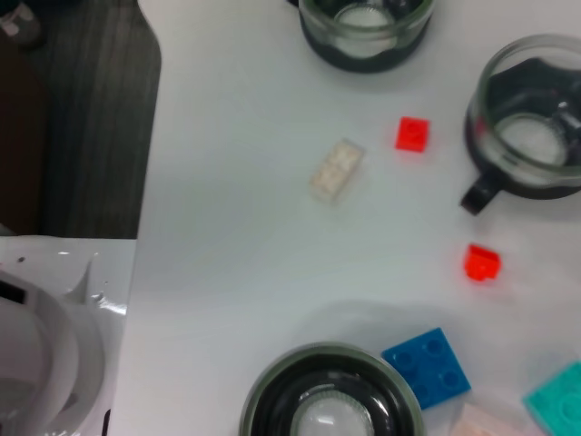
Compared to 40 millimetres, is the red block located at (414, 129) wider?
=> No
